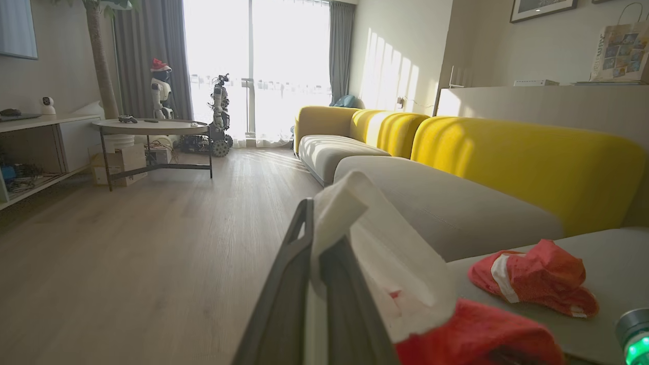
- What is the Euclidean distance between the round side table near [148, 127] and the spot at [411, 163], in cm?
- 187.1 cm
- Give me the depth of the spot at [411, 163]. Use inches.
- 63.8 in
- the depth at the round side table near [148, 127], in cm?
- 178.4 cm
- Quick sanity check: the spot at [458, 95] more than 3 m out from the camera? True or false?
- false
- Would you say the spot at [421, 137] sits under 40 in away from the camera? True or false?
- false
